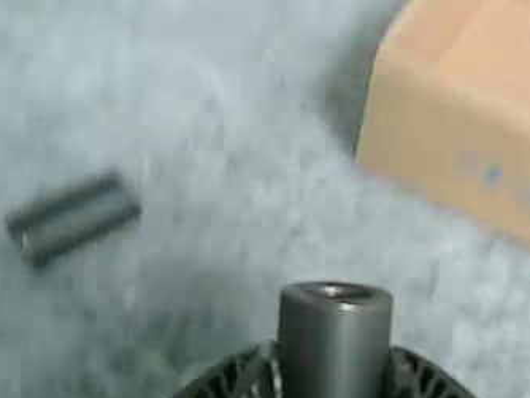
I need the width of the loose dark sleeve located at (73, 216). The loose dark sleeve located at (73, 216): about 1.7 centimetres.
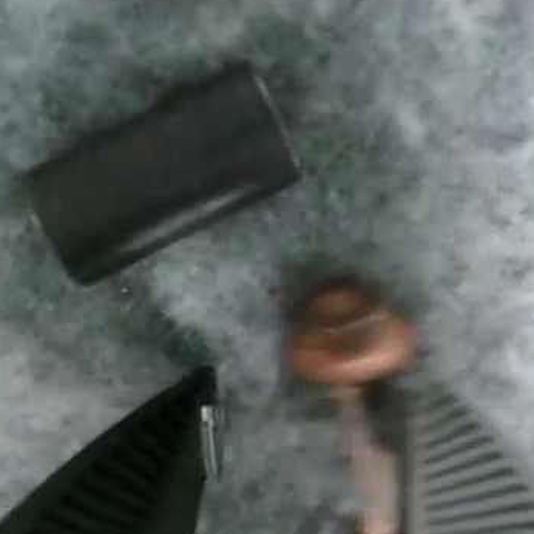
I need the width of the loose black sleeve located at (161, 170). The loose black sleeve located at (161, 170): about 1.7 centimetres.
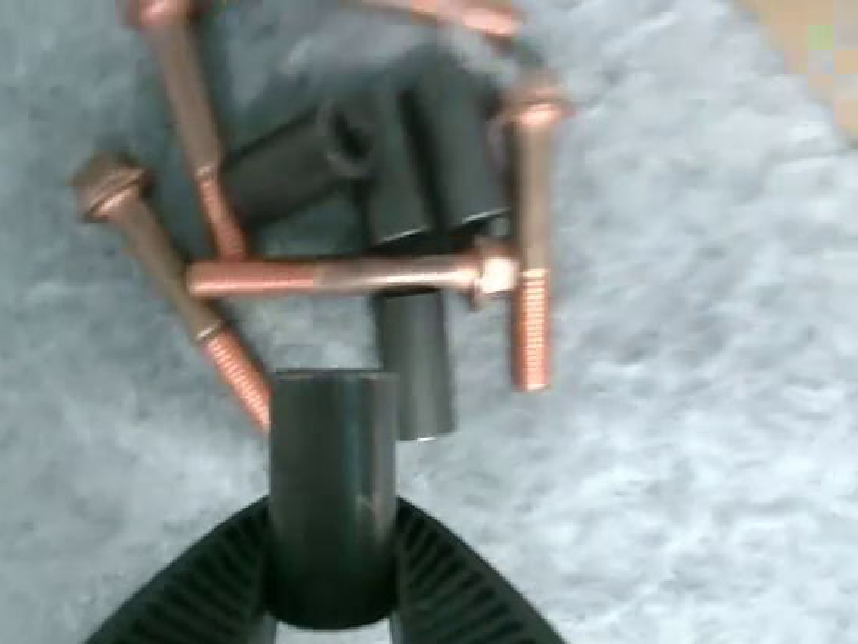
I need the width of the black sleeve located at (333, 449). The black sleeve located at (333, 449): about 2.0 centimetres.
